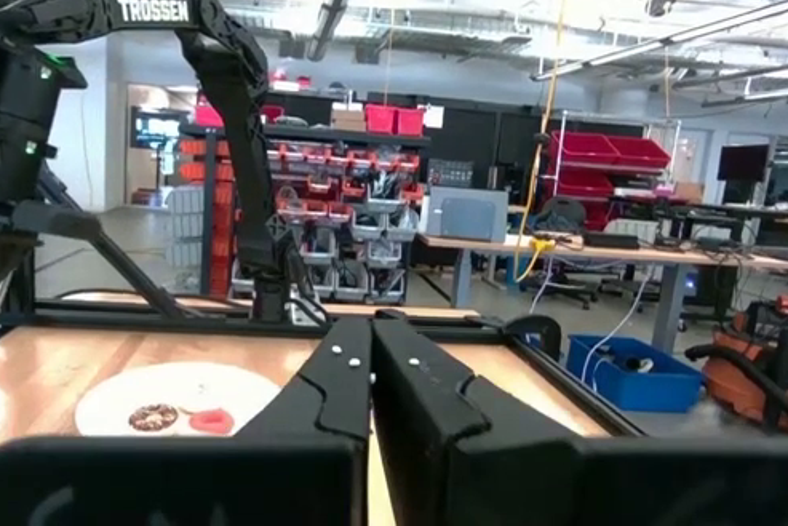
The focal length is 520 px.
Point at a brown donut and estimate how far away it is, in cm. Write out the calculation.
Location: (151, 419)
Opposite edges: (130, 417), (178, 417)
Span in pixels = 178 - 130 = 48 px
Physical span ≈ 4.5 cm
Depth = focal length × physical span / span in pixels = 520 × 4.5 / 48 = 48.8 cm
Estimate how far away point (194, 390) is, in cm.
55.5
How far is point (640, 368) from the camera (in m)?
2.855
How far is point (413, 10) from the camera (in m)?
4.835
